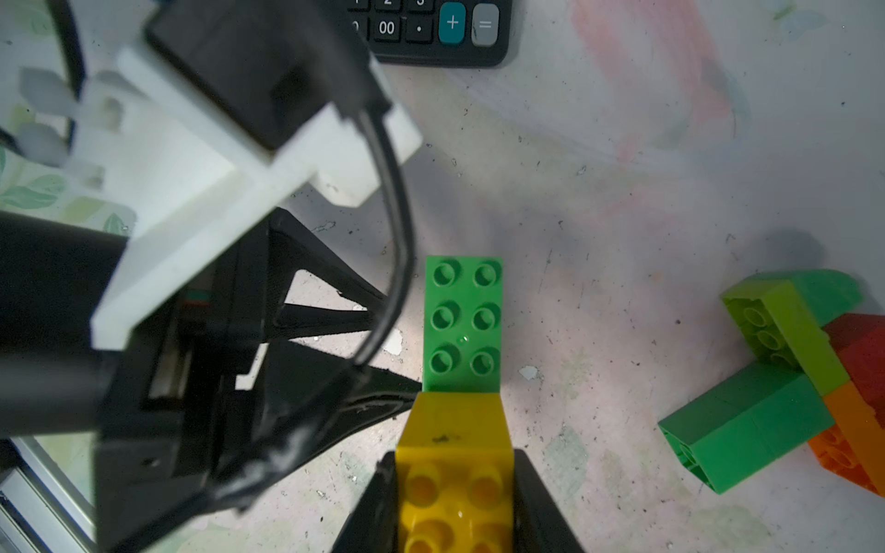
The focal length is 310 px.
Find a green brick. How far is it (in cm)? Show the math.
Pixel: (465, 286)
Opposite edges: (424, 323), (501, 325)
Apparent size = √((501 - 424)² + (325 - 323)²) = 77 px
Actual size ≈ 2.9 cm
Distance from the camera = focal length · actual size / apparent size = 310 · 2.9 / 77 = 11.7 cm
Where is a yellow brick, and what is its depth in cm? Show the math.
Pixel: (453, 450)
Opposite edges: (397, 472), (513, 472)
Apparent size = 513 - 397 = 116 px
Actual size ≈ 3.0 cm
Distance from the camera = focal length · actual size / apparent size = 310 · 3.0 / 116 = 8.0 cm
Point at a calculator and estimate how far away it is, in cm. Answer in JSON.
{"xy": [440, 33], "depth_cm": 20.9}
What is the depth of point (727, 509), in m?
0.214
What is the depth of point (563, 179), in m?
0.221
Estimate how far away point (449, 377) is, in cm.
11.7
